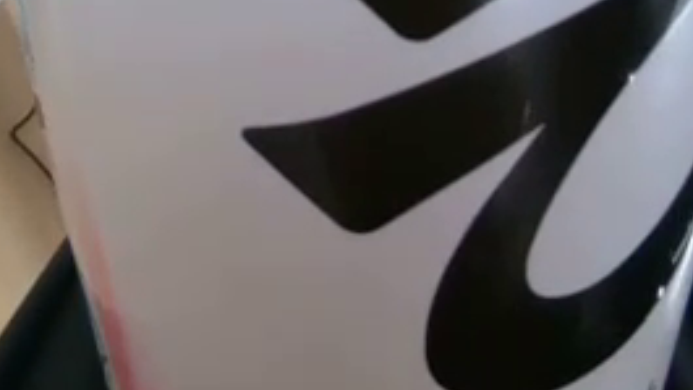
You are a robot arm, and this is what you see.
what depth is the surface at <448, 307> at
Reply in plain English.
6.7 cm from the camera.
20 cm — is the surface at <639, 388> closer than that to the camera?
yes
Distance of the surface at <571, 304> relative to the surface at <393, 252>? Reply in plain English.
approx 1.6 cm
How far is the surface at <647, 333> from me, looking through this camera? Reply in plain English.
Roughly 7.6 cm from the viewpoint.
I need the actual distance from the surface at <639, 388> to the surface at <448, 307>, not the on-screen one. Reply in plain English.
My estimate is 2.4 cm.
